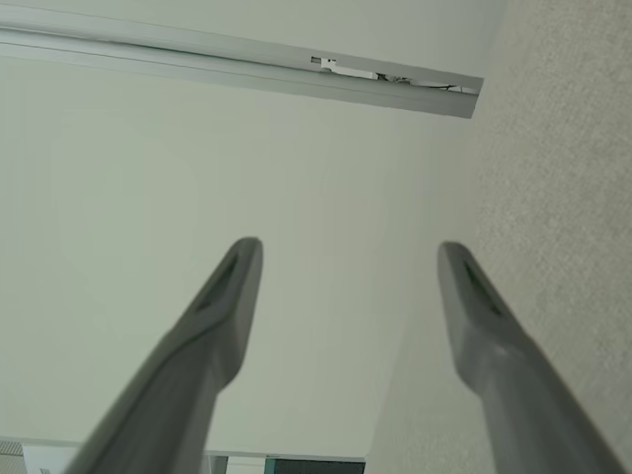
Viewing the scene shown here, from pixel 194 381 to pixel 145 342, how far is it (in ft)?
3.31

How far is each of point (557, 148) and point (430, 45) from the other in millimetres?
466

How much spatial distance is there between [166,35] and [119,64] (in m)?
0.09

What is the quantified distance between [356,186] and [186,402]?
27.62 inches

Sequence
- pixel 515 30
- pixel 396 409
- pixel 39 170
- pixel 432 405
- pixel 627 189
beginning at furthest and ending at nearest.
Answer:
pixel 39 170 > pixel 396 409 > pixel 432 405 > pixel 515 30 > pixel 627 189

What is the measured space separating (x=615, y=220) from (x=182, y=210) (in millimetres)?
724

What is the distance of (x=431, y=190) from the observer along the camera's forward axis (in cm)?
75.0

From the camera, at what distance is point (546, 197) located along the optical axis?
225mm

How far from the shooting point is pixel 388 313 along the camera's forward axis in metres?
0.92

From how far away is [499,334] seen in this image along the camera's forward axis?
0.08 m

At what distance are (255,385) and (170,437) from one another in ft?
3.47

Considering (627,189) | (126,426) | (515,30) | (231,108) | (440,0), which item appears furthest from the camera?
(231,108)

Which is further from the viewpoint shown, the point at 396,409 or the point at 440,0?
the point at 440,0

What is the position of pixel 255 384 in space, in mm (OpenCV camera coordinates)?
(-139, 343, 1065)

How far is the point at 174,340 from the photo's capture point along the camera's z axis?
7.9 cm

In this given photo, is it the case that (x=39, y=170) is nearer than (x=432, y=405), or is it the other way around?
(x=432, y=405)

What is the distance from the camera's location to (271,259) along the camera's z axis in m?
0.85

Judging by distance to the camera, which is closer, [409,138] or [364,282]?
[409,138]

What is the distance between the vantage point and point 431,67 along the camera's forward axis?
640 mm

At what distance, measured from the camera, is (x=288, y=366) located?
1.02 meters

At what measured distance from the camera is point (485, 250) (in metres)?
0.29

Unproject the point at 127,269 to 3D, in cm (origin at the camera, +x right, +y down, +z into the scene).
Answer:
(-35.6, 6.0, 88.4)

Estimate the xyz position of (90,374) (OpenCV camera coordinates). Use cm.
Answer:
(-51.6, 31.6, 107.6)
